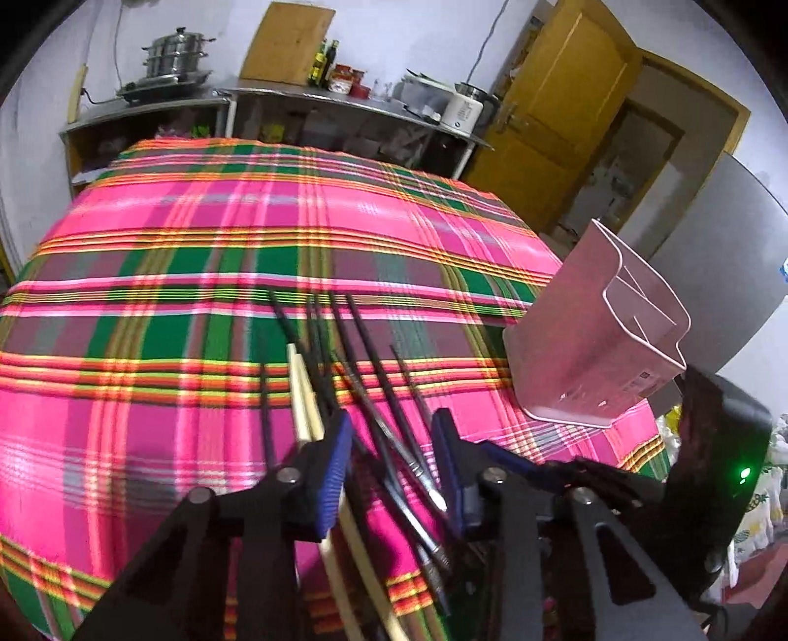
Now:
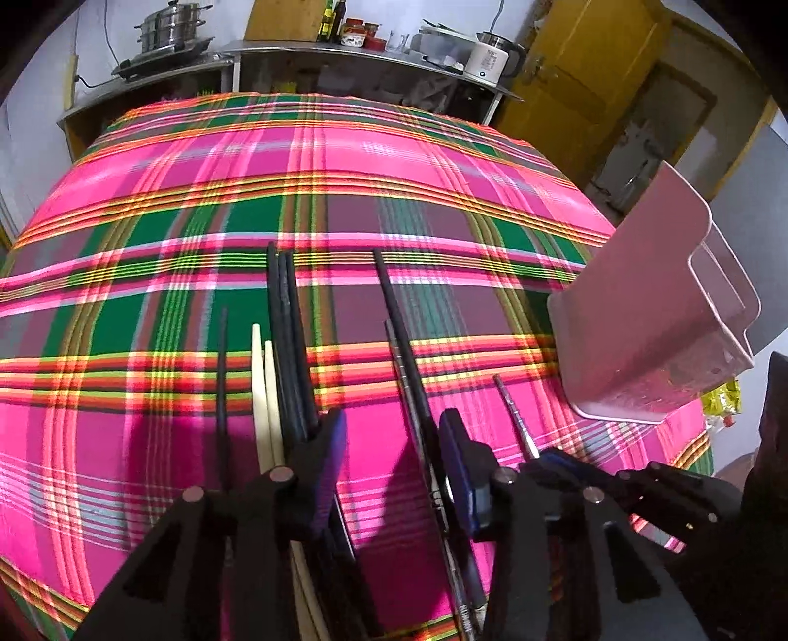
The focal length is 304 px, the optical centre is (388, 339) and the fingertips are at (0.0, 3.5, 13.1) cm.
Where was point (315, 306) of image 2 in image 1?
[329, 334]
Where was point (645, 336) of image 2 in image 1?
[572, 350]
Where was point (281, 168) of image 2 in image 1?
[294, 222]
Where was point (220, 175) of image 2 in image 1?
[244, 223]
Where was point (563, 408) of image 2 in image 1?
[515, 411]
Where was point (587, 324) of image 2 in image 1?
[532, 347]
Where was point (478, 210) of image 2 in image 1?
[448, 262]
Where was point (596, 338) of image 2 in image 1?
[538, 356]
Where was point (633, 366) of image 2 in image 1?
[565, 374]
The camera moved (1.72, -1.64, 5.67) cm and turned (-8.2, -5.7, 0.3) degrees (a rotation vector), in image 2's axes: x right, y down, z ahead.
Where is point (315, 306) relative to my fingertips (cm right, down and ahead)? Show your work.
Match in image 1: (329, 334)
Lens distortion: small
With the camera's turn undone = (329, 334) rotated by (8.2, 5.7, -0.3) degrees = (359, 291)
Shift in x = 359 - 315 = 44 px
Pixels from centre = 359 - 388 = -29 px
Depth = (focal length * move right - pixels from centre * move ahead) / shift = (304 * 1.72 - (-29) * 5.67) / 44 = (522.88 - (-164.43)) / 44 = 687.31 / 44 = 15.6 cm
Right of the camera: about -3.9 cm
Down from the camera: about -1.7 cm
Offset = (right, down, depth) - fingertips = (-3.9, -1.7, 15.6) - (0.0, 3.5, 13.1) = (-3.9, -5.2, 2.5) cm
If I closed now, would that point be between the fingertips? no
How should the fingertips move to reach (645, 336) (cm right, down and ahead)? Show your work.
Match in image 1: (572, 350)
Lens distortion: too large to triangulate
Depth: about 11.2 cm
Right of the camera: about 12.9 cm
Down from the camera: about -0.2 cm
Offset = (right, down, depth) - fingertips = (12.9, -0.2, 11.2) - (0.0, 3.5, 13.1) = (12.9, -3.7, -1.9) cm
If I closed now, would that point be between the fingertips? no
